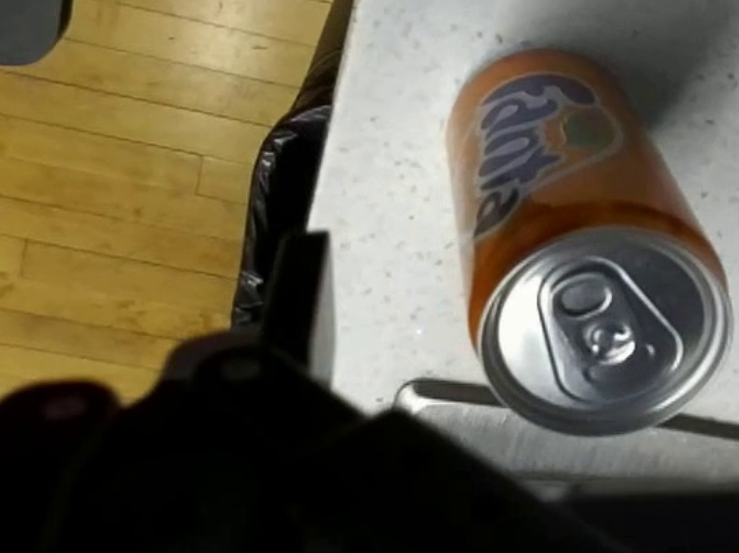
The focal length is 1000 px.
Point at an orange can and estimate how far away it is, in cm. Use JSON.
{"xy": [597, 284], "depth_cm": 21.9}
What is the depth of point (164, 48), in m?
1.108
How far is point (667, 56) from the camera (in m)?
0.291
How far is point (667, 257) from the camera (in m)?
0.215
